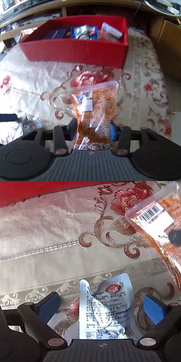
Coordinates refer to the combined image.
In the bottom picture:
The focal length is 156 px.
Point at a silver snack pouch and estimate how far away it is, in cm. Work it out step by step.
Pixel: (106, 307)
Edge pixels: (79, 306), (132, 306)
Apparent span = 132 − 79 = 53 px
Physical span ≈ 5.3 cm
Distance = focal length × physical span / apparent span = 156 × 5.3 / 53 = 15.6 cm
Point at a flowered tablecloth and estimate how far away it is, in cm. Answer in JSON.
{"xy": [30, 236], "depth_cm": 18.5}
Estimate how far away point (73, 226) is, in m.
0.196
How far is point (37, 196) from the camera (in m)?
0.218
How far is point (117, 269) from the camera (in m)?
0.175
